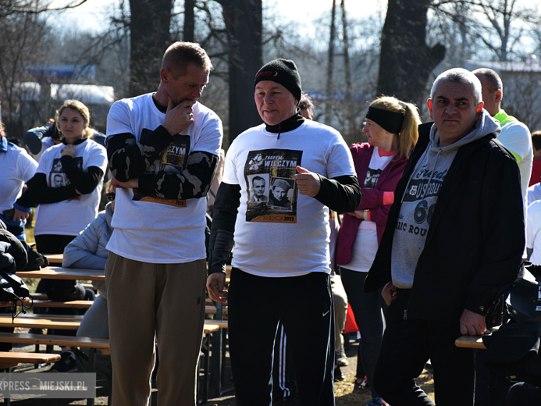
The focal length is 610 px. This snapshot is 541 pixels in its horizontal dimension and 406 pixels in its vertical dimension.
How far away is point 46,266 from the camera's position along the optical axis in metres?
4.83

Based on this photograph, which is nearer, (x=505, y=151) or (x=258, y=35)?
(x=505, y=151)

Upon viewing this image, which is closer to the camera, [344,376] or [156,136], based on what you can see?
[156,136]

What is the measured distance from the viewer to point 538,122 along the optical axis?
16030mm

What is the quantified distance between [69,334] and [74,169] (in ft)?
4.50

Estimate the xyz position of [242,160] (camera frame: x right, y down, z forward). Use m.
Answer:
(-0.14, -0.22, 3.10)

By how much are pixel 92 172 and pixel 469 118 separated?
341cm

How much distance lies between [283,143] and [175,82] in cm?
61

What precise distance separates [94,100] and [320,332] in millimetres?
20400

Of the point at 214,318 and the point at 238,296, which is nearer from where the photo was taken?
the point at 238,296

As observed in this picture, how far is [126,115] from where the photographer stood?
2.99 meters

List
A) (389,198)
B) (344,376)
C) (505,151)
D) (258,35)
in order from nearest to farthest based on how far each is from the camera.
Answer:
(505,151), (389,198), (344,376), (258,35)

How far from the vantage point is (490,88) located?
4027 millimetres

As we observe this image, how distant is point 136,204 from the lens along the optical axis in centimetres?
296

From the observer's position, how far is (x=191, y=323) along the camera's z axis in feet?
9.89

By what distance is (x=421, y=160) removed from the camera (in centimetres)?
307

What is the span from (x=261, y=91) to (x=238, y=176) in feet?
1.47

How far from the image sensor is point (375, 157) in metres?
4.37

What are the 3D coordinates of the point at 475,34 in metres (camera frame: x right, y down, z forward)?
(4.77, -3.91, 14.02)

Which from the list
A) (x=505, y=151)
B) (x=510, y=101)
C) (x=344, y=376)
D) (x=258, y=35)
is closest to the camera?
(x=505, y=151)

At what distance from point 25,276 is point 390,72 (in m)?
10.6

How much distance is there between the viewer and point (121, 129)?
2.94 meters

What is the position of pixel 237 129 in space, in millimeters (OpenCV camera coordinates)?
(-729, -1641, 13495)
